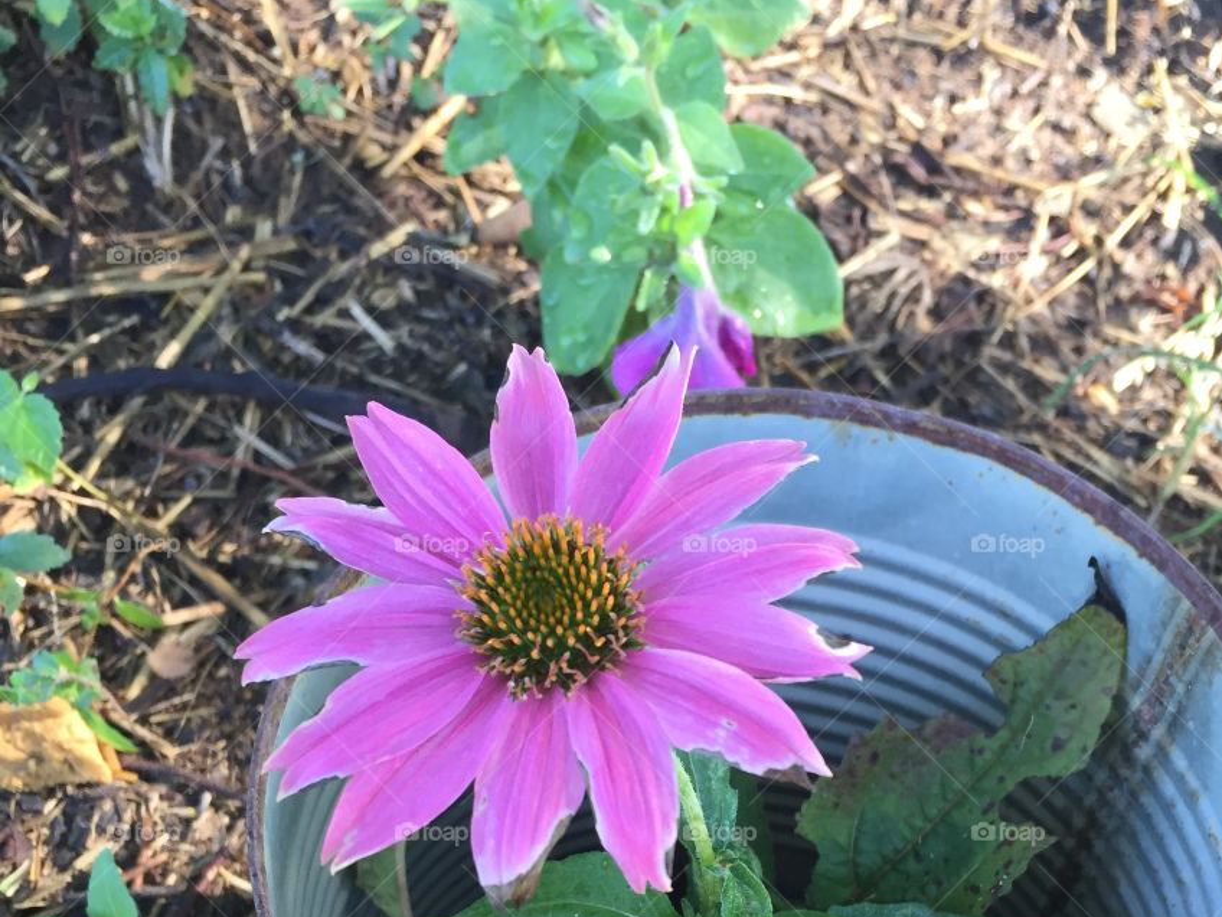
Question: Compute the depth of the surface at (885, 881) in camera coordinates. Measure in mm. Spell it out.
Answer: Four hundred twenty-seven millimetres.

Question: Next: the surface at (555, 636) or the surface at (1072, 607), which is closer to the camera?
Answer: The surface at (555, 636).

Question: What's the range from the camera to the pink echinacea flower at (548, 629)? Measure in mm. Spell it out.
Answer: Three hundred thirty-two millimetres.

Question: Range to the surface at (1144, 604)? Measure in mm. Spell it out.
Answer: Three hundred eighty-six millimetres.

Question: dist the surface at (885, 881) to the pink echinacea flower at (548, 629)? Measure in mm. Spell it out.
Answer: One hundred seventeen millimetres.

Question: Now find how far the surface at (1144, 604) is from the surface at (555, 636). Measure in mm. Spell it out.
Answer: One hundred seven millimetres.

